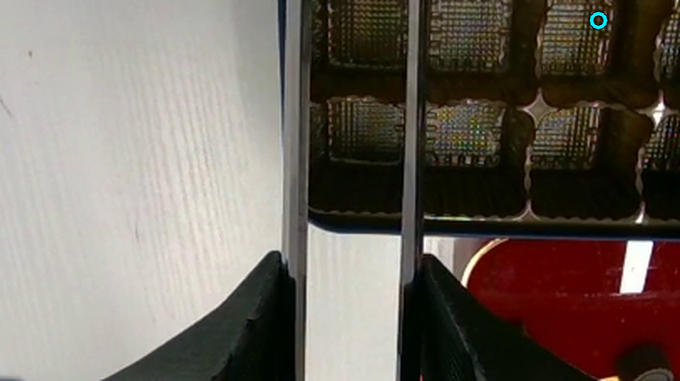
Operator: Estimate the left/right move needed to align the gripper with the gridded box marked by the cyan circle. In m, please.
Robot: 0.088 right
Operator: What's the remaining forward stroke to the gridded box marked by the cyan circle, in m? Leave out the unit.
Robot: 0.115
